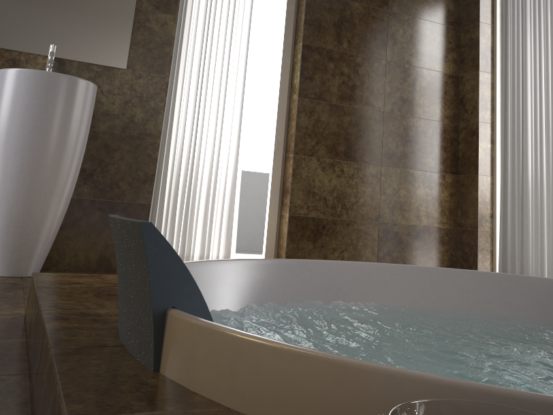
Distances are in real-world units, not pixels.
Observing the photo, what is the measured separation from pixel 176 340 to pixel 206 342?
79mm

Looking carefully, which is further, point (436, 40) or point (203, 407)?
point (436, 40)

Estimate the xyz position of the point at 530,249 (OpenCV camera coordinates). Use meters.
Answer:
(1.46, 0.24, 3.46)

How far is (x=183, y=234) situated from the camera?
10.8 feet

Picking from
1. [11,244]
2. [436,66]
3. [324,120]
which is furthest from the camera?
[436,66]

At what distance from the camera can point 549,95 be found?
3.33m

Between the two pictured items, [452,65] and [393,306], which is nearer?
[393,306]

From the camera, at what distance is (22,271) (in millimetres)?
2744

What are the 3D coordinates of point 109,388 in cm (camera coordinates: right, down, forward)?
(-21, 22, 83)

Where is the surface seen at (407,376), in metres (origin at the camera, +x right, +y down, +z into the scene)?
(0.14, 0.17, 0.65)

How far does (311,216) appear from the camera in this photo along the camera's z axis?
366 centimetres

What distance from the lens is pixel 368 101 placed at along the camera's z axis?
12.5 ft

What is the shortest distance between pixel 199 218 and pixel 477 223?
1827mm

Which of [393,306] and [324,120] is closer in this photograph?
[393,306]

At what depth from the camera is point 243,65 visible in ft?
11.2

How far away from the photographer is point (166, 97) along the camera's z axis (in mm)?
3283

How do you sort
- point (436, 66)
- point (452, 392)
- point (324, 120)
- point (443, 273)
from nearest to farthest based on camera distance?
point (452, 392) → point (443, 273) → point (324, 120) → point (436, 66)

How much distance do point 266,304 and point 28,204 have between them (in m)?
1.33

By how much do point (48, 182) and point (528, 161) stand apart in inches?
104

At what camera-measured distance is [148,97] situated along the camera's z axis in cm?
325

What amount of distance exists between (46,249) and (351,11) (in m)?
2.32

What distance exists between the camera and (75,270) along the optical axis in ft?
10.3

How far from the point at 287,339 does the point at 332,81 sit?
2.57 m
